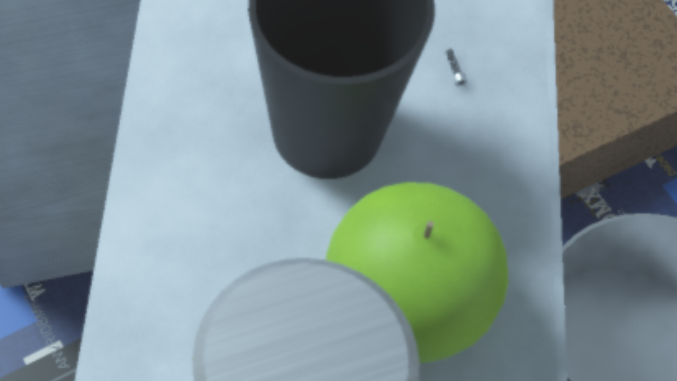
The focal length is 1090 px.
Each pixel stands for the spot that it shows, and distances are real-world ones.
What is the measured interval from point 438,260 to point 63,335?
1.754 feet

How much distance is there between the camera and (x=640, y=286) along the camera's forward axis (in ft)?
3.048

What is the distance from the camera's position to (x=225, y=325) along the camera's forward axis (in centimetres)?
35.6

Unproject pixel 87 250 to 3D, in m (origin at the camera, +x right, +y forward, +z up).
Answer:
(-0.204, 0.867, -0.049)

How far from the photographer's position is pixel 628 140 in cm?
92.3

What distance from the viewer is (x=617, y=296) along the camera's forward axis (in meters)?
0.923

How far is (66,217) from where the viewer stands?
0.811 m

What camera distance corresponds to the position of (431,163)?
1.698ft

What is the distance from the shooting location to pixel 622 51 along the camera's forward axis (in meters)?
0.947

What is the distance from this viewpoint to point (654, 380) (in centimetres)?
89.1

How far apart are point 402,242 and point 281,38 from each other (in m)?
0.118

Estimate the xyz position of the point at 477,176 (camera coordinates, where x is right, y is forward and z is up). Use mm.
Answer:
(63, 516, 6)
